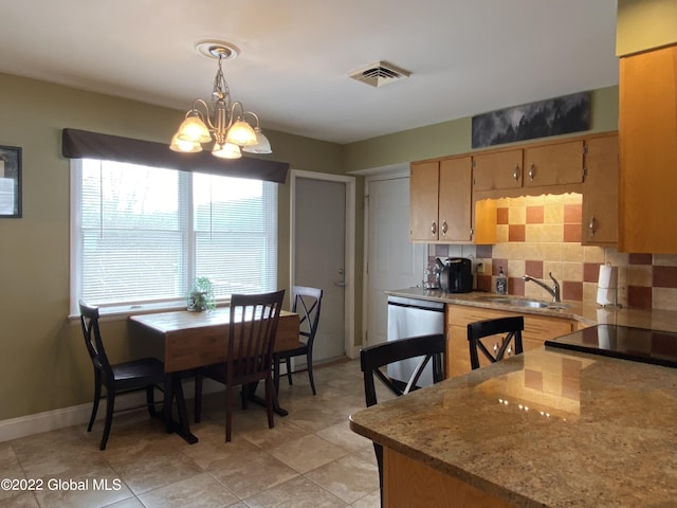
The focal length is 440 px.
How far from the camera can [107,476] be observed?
251 centimetres

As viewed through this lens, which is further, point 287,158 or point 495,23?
point 287,158

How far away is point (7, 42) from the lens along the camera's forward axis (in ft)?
8.15

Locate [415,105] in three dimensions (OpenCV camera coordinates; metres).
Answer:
(0.61, -1.18, 3.54)

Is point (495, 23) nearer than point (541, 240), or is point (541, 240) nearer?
point (495, 23)

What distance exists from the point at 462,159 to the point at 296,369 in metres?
2.62

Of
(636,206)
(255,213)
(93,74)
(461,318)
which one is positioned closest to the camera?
(636,206)

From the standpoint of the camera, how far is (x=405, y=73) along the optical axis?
9.34ft

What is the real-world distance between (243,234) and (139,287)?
1.05 metres

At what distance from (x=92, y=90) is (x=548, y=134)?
11.1 feet

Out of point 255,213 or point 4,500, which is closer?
point 4,500

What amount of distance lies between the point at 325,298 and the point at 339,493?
2.69m

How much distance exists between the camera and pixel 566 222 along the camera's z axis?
3.48 m

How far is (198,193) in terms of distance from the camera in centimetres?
387

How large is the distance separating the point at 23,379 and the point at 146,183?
164 cm

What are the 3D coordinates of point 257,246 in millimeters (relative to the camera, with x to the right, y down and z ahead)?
(-785, -77, 4309)

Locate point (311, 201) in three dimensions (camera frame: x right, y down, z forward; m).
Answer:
(-0.29, -0.56, 4.74)

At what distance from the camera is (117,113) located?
133 inches

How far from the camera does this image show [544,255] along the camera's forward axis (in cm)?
361

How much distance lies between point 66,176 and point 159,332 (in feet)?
4.39

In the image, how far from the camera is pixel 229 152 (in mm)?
2611

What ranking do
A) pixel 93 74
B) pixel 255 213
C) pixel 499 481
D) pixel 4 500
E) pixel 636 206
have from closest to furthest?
pixel 499 481 → pixel 636 206 → pixel 4 500 → pixel 93 74 → pixel 255 213

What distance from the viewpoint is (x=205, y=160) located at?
3801 millimetres
